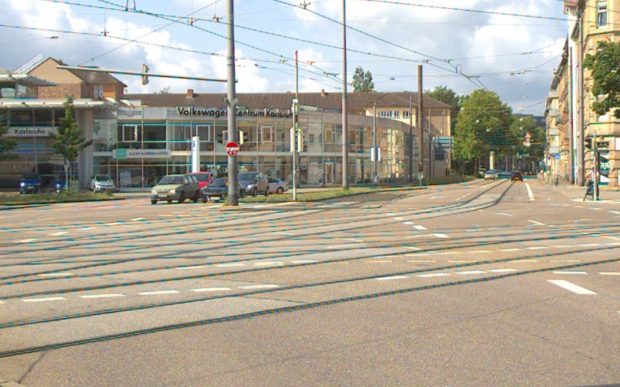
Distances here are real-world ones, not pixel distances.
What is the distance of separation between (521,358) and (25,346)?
442 cm

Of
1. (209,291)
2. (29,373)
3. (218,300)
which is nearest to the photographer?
(29,373)

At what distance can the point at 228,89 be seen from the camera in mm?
47791

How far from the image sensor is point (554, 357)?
30.5 feet

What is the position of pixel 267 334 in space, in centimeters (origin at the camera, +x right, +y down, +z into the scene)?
(-42, 131, 1038)

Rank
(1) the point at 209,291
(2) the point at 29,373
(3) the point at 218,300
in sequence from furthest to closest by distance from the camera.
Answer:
(1) the point at 209,291 > (3) the point at 218,300 > (2) the point at 29,373

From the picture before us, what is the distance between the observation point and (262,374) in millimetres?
8378

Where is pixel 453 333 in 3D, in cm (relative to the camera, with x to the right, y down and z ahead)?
(141, 131, 1047)

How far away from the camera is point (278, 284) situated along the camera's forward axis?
14.9 metres

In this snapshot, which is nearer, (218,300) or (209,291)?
(218,300)

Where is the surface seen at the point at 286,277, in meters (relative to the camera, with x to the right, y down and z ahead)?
(-0.35, 1.19, 15.99)

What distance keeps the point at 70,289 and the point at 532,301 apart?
20.2ft

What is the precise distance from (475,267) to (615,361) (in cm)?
796

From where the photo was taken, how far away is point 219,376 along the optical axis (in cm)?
828

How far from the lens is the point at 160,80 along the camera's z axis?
159ft

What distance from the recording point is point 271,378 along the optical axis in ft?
26.9

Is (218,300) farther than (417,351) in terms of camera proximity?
Yes

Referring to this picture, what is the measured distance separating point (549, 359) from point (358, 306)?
3680mm

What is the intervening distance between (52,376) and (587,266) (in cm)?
1166

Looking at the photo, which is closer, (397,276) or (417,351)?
(417,351)

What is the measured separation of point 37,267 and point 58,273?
118cm

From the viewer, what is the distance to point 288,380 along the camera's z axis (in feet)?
27.0

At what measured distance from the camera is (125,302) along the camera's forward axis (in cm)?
1295
